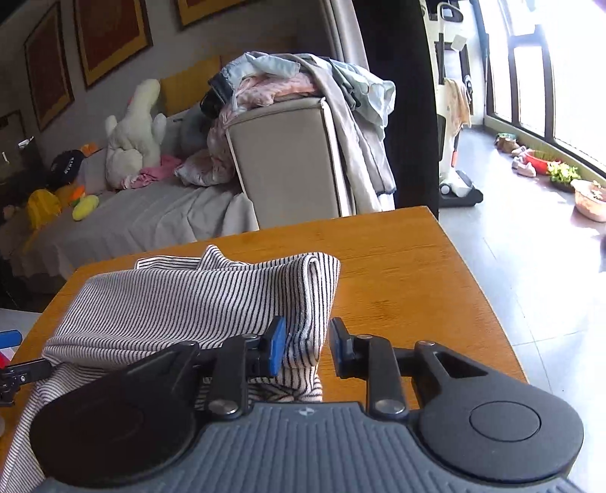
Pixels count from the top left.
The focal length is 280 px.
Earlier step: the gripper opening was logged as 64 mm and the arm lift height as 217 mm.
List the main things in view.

Striped cloth, wooden table, black gripper, sofa, plush toy, piled clothes, framed pictures, potted plants

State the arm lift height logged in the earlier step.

217 mm

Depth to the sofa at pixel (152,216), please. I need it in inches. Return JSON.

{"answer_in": 31.5}

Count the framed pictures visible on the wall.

There are three framed pictures on the wall.

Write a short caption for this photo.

Robot gripper facing striped fabric on a table

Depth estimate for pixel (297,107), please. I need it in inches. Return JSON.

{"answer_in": 22.1}

